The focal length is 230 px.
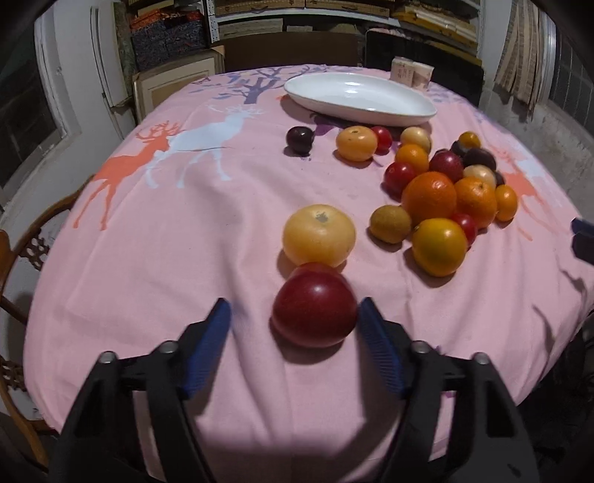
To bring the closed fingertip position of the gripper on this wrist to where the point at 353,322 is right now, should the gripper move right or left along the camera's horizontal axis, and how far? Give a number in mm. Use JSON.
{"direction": "right", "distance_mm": 28}

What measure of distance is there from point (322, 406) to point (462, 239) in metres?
0.124

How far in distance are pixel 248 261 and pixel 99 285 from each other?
12.1 centimetres

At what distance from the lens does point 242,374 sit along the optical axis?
9.6 centimetres

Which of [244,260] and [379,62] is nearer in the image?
[244,260]

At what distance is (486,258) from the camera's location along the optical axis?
0.432ft

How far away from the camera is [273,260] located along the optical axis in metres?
0.140

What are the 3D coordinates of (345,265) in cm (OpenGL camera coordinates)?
(3.2, -1.2, -13.8)

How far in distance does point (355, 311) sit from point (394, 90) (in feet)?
1.497

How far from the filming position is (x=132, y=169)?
0.218m

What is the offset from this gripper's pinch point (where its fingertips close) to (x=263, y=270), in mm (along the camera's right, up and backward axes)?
(-18, 20, -4)

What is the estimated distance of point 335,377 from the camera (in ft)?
0.312

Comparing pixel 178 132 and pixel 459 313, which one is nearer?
pixel 459 313

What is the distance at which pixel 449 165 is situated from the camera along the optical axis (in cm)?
16.5

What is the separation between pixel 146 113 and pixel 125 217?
4.911ft

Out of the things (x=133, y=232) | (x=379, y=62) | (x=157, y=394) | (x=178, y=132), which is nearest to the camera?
(x=157, y=394)

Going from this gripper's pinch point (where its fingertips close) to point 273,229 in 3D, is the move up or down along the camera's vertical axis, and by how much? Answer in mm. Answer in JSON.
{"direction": "up", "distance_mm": 46}

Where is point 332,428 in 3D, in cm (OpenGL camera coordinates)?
(1.7, -8.2, -7.7)

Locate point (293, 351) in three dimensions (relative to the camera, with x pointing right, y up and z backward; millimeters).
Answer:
(0, -53, -105)

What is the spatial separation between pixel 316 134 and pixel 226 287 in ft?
0.691

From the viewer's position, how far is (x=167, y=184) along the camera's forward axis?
19.9 centimetres

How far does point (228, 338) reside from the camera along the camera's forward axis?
0.108 m

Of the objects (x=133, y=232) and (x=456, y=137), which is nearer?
(x=133, y=232)

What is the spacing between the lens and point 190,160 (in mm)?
223

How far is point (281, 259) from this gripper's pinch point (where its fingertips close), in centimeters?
2.9

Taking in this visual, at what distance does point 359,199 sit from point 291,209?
0.056 meters

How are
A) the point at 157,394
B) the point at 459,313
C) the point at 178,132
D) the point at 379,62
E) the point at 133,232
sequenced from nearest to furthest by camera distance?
the point at 157,394 → the point at 459,313 → the point at 133,232 → the point at 178,132 → the point at 379,62
